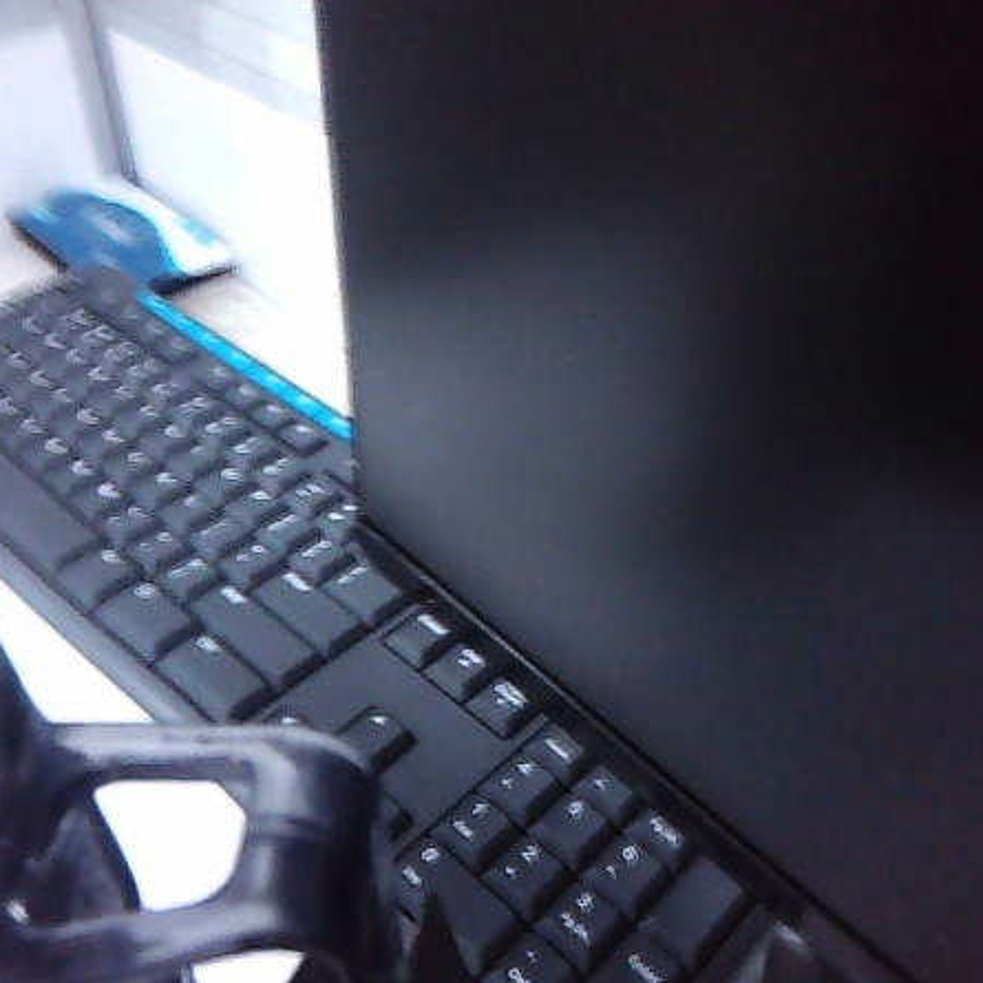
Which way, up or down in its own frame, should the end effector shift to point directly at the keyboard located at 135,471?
It's down in the gripper's frame.

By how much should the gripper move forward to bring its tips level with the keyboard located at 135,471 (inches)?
About 11.4 in.

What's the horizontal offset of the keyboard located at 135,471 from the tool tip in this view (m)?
Maybe 0.137 m to the left.

